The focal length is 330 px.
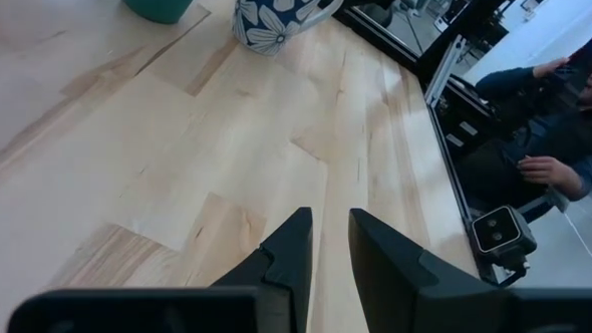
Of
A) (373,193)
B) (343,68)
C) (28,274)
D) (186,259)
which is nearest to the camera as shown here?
(28,274)

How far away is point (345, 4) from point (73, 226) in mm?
594

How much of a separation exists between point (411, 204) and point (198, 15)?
31.4 cm

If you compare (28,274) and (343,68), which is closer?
(28,274)

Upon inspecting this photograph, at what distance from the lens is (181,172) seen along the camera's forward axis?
0.22 meters

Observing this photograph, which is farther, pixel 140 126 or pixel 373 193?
pixel 373 193

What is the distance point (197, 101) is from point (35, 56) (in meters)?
0.11

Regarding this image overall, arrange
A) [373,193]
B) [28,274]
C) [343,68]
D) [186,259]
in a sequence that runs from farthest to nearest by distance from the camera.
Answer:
[343,68], [373,193], [186,259], [28,274]

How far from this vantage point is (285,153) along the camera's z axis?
0.29 metres

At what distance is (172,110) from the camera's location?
24.7 cm

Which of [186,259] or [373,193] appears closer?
[186,259]

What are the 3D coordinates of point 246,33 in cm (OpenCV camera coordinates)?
(-5.4, -14.5, 35.4)

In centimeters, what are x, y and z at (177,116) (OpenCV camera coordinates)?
(-9.0, -3.7, 24.6)

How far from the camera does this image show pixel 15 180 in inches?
6.27

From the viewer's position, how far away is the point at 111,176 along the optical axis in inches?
7.42

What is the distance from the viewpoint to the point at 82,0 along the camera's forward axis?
265 millimetres

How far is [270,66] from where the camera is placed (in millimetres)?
375

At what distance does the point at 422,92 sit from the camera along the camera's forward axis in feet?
2.09

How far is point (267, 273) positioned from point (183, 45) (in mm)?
294

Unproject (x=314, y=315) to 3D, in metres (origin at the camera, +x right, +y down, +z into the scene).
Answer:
(0.012, 0.095, 0.207)

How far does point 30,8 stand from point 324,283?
0.932 feet

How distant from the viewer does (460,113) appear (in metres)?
0.71

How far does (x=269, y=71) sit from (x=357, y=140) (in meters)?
0.13
